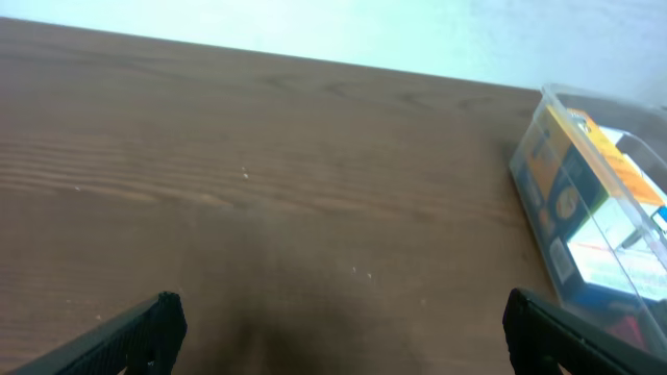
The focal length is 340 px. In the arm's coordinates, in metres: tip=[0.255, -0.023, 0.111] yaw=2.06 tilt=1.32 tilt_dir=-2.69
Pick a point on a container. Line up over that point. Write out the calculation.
Container: pixel (587, 165)
Spot straight below the gripper: below the picture
Error right in the picture ≈ 0.203 m
Error up in the picture ≈ 0.159 m
Picture right, in the arm's axes = (cos(yaw), sin(yaw)) = (cos(2.06), sin(2.06)) = (-0.470, 0.883)
Picture up, in the arm's axes = (-sin(yaw), cos(yaw)) = (-0.883, -0.470)
Move = error right × picture right + error up × picture up = 0.203 × (-0.470, 0.883) + 0.159 × (-0.883, -0.470) = (-0.236, 0.105) m
Target = tip + move = (0.255, -0.023) + (-0.236, 0.105) = (0.019, 0.082) m
Length of the move = √((-0.236)² + 0.105²) = 0.258 m
Lined up before moving (within 0.02 m)? 0.258 ≥ 0.02, so no
